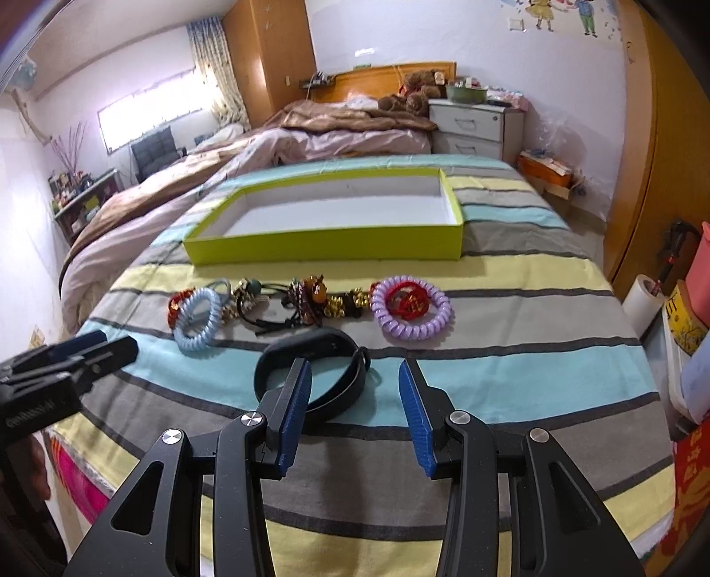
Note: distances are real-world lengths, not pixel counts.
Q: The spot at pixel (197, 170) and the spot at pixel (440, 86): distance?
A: The vector from the spot at pixel (197, 170) to the spot at pixel (440, 86) has a length of 133.9 centimetres.
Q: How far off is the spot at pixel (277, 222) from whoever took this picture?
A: From the lens, the spot at pixel (277, 222) is about 30.8 centimetres away.
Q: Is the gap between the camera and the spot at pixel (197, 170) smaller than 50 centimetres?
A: No
